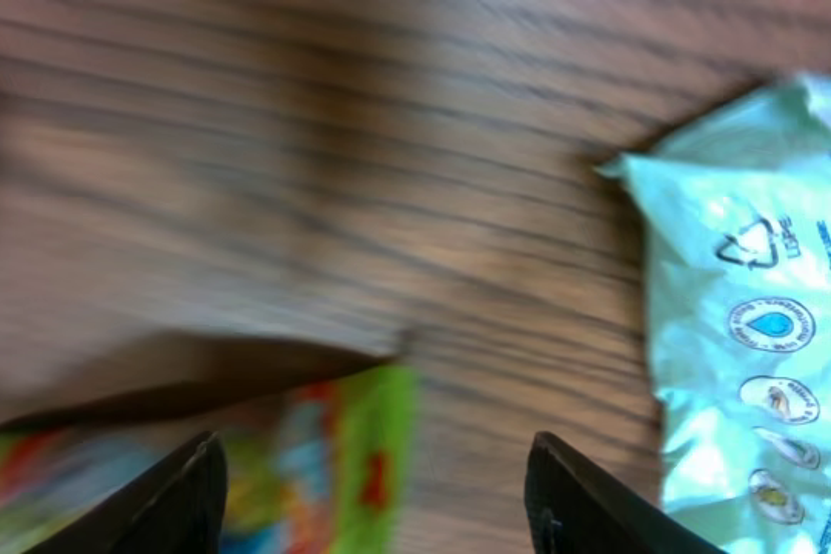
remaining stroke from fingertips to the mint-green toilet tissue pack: 2.8 cm.
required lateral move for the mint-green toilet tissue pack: Right.
